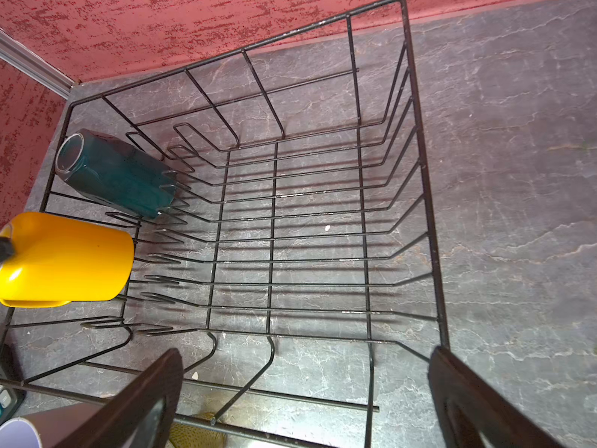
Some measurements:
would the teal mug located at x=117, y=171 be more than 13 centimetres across Nope.
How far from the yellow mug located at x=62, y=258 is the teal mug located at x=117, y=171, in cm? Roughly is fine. That's roughly 10 centimetres.
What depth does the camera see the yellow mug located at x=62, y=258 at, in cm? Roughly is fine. 25 centimetres.
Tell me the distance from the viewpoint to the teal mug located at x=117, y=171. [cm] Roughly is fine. The camera is 30 centimetres from the teal mug located at x=117, y=171.
